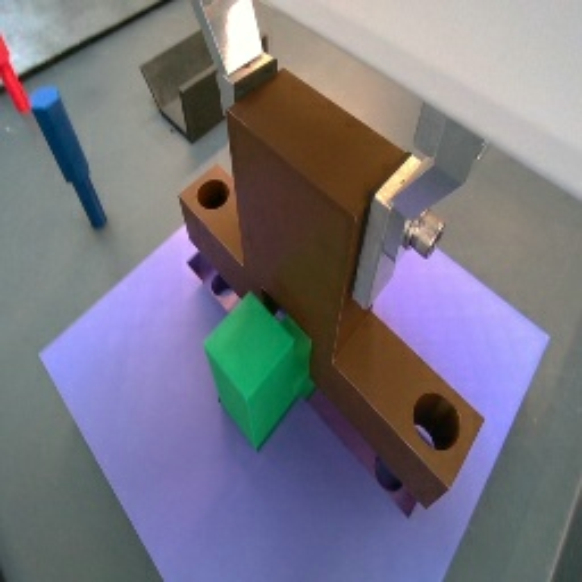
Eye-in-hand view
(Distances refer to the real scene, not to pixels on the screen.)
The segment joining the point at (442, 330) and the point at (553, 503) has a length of 11.4 centimetres.
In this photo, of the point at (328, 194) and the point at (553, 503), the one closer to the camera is the point at (328, 194).
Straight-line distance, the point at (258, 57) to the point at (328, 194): 6.3 centimetres.
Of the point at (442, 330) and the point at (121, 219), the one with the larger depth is the point at (121, 219).
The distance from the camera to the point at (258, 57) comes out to 14.7 centimetres.
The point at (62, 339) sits 22.5 centimetres from the camera.
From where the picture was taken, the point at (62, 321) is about 29.5 centimetres away.
